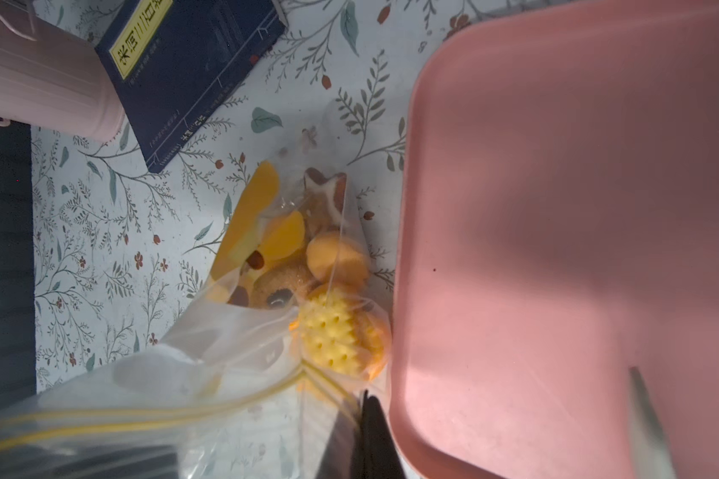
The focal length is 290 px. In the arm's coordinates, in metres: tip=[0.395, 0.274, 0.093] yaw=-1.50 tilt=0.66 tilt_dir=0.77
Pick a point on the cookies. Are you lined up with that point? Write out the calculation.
Cookies: pixel (330, 340)
Spot straight below the gripper: (425, 349)
Offset right in the picture ≈ -0.041 m
Offset up in the picture ≈ 0.008 m
Picture right, in the arm's axes = (cos(yaw), sin(yaw)) = (cos(-1.50), sin(-1.50)) = (0.071, -0.997)
Picture up, in the arm's axes = (-sin(yaw), cos(yaw)) = (0.997, 0.071)
Move = offset right × picture right + offset up × picture up = -0.041 × (0.071, -0.997) + 0.008 × (0.997, 0.071) = (0.005, 0.041) m
Target = tip + move = (0.395, 0.274) + (0.005, 0.041) = (0.400, 0.315) m
Length of the move = √(0.005² + 0.041²) = 0.041 m
Lined up (within 0.02 m)? 0.041 ≥ 0.02, so no
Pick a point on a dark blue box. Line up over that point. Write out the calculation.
Dark blue box: pixel (190, 75)
Spot straight below the gripper: (425, 349)
Offset right in the picture ≈ -0.187 m
Offset up in the picture ≈ 0.186 m
Picture right, in the arm's axes = (cos(yaw), sin(yaw)) = (cos(-1.50), sin(-1.50)) = (0.071, -0.997)
Picture up, in the arm's axes = (-sin(yaw), cos(yaw)) = (0.997, 0.071)
Move = offset right × picture right + offset up × picture up = -0.187 × (0.071, -0.997) + 0.186 × (0.997, 0.071) = (0.172, 0.200) m
Target = tip + move = (0.395, 0.274) + (0.172, 0.200) = (0.567, 0.474) m
Length of the move = √(0.172² + 0.200²) = 0.264 m
Lined up to begin with (within 0.02 m)? 0.264 ≥ 0.02, so no
